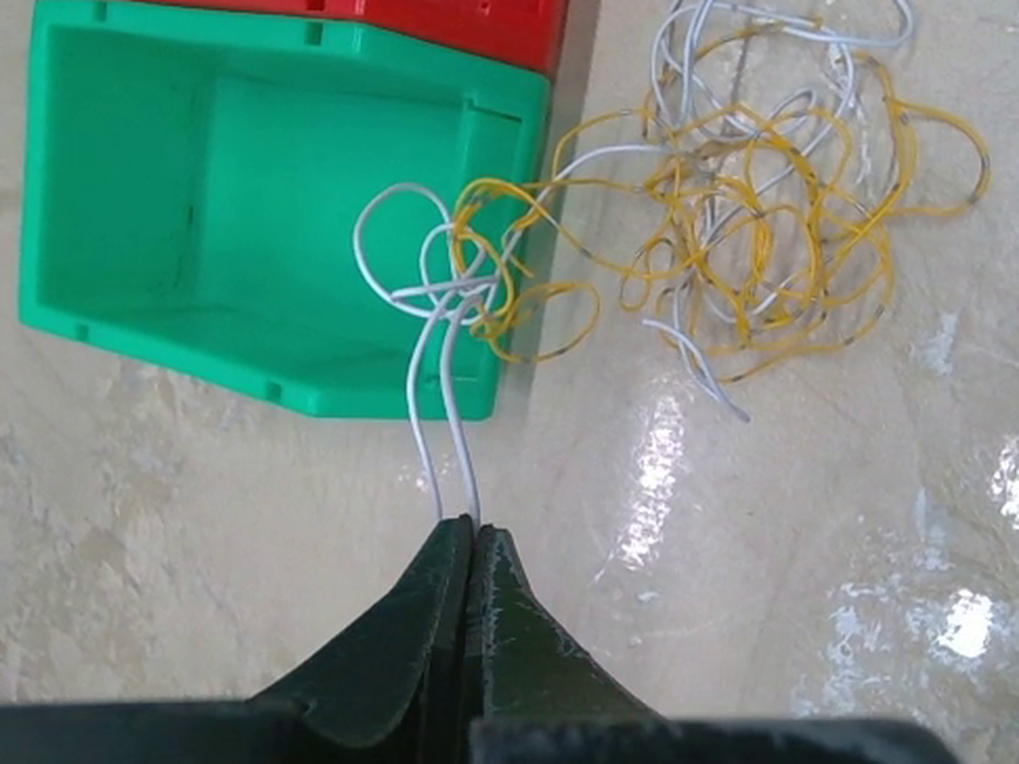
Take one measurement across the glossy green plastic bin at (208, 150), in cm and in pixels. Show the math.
Physical size ≈ 11.8 cm
Edges: (230, 386), (298, 19)
Size in pixels = √((298 − 230)² + (386 − 19)²) = 373 px
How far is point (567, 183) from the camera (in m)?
0.30
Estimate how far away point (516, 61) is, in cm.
26.5
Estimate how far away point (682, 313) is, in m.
0.29
